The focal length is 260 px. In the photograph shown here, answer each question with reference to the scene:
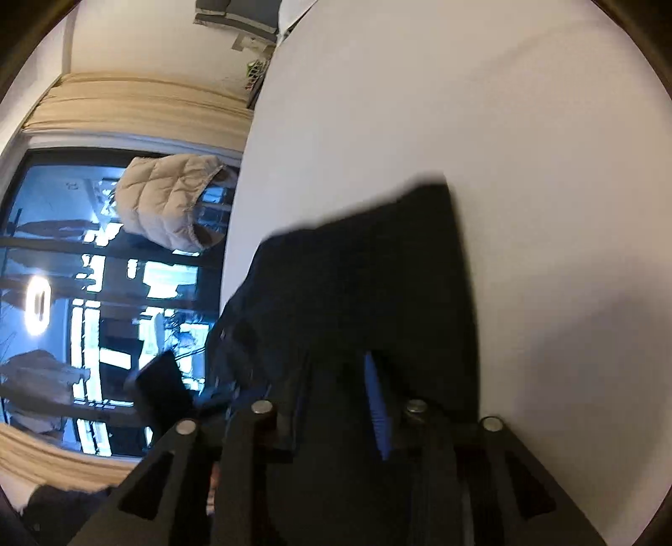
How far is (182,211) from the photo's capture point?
0.997m

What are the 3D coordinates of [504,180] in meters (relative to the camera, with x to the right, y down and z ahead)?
(0.077, -0.050, 0.090)

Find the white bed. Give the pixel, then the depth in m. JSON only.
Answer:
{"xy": [504, 126], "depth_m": 0.087}

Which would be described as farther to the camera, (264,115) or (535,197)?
(264,115)

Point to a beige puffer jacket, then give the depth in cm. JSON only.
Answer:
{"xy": [168, 202], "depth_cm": 99.1}

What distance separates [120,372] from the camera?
1.902 meters

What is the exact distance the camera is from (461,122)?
0.354 feet

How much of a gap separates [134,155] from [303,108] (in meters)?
1.721

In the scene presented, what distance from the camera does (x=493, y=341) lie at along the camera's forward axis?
92 millimetres

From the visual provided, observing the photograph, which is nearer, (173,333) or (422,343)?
(422,343)

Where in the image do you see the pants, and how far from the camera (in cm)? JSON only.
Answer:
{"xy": [370, 286], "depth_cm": 14.3}

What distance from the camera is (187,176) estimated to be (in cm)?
101.7

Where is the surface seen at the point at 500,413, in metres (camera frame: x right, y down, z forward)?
(0.069, 0.052, 0.082)

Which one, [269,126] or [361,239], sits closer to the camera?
[361,239]

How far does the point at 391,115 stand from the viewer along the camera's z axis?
156 mm

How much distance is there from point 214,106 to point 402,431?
197.6 cm

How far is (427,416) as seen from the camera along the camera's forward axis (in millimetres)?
75

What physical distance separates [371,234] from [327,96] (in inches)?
9.25

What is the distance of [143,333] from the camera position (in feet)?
7.037

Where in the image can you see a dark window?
(63, 273)
